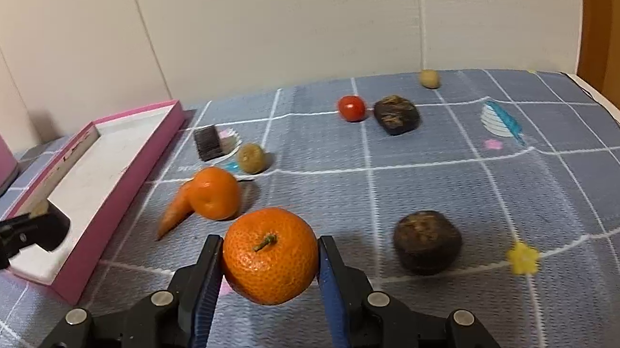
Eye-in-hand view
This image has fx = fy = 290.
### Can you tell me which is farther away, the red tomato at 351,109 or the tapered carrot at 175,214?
The red tomato

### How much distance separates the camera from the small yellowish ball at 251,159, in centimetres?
Around 25.3 centimetres

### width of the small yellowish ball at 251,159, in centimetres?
Around 2.9 centimetres

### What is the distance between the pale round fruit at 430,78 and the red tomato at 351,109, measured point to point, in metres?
Around 0.127 metres

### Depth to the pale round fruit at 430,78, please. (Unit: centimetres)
Around 31.0 centimetres

